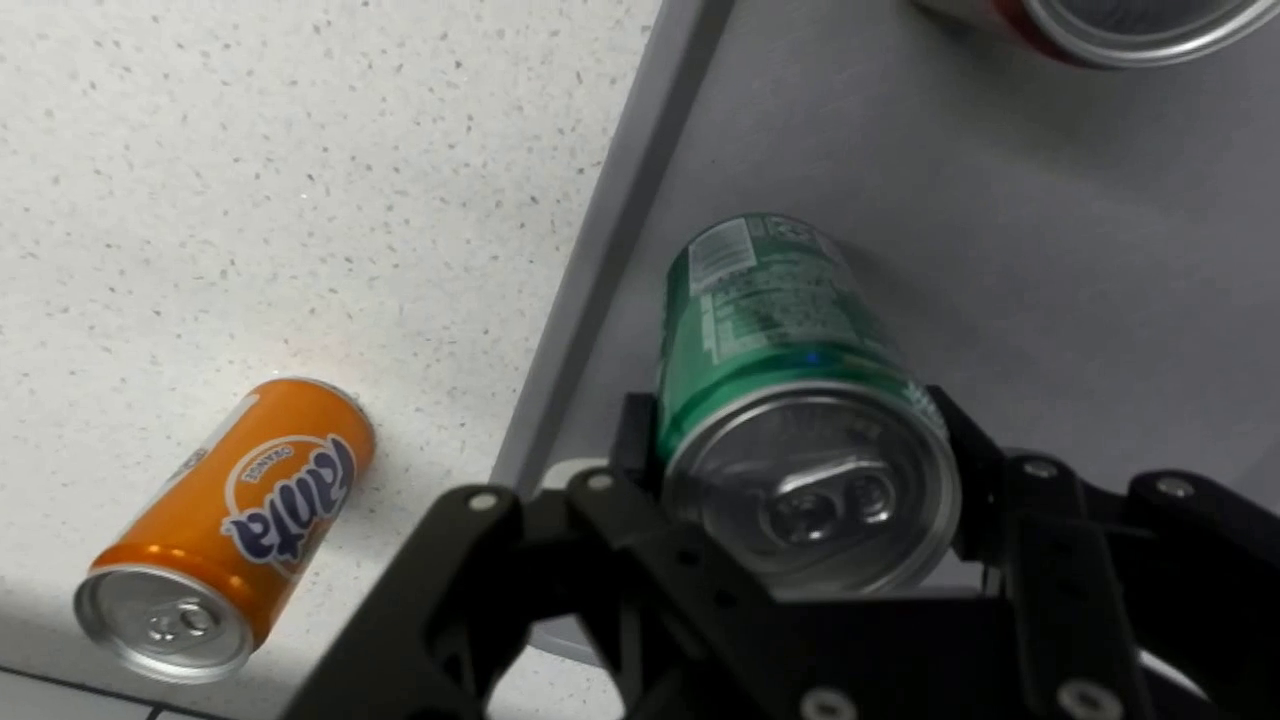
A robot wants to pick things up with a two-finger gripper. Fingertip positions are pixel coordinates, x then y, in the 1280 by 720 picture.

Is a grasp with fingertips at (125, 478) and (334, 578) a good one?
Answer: Yes

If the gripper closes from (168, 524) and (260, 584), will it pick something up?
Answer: No

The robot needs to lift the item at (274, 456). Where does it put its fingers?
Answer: [[107, 495], [319, 609]]

